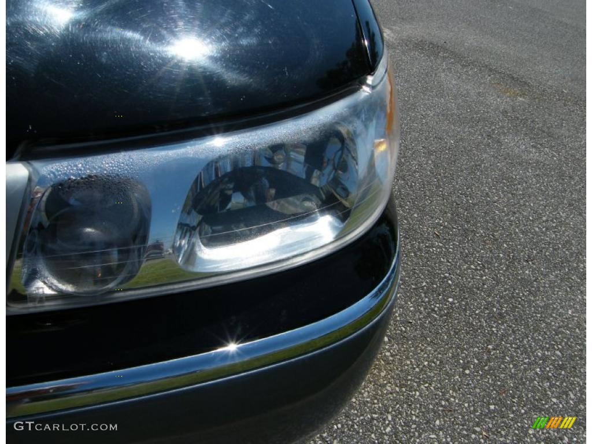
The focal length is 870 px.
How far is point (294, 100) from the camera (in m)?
1.096
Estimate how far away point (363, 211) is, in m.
1.182
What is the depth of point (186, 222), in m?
1.060
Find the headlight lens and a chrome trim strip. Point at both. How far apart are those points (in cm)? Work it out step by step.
Headlight lens: pixel (208, 205), depth ≈ 106.9 cm
Chrome trim strip: pixel (204, 361), depth ≈ 105.7 cm
Offset across the image ≈ 18.9 cm
Depth offset = 106.9 − 105.7 = 1.2 cm
Distance = √(offset across the image² + depth offset²) = √(18.9² + 1.2²) = 18.9 cm
